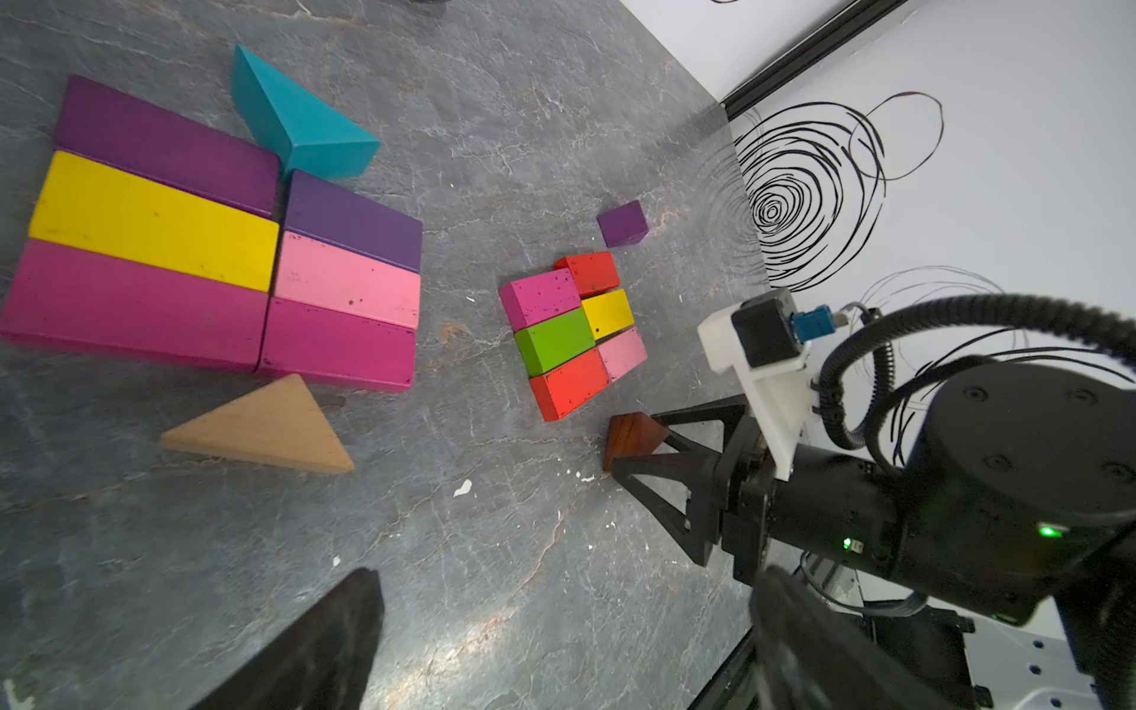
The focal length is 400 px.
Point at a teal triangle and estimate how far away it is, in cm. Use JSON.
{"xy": [297, 126], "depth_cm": 16.7}
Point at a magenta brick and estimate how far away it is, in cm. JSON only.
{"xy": [538, 297], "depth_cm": 26.6}
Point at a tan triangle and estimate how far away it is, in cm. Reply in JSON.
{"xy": [270, 427], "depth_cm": 13.8}
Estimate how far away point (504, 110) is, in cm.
30.8
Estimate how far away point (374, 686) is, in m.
0.167
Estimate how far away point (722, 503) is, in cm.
21.9
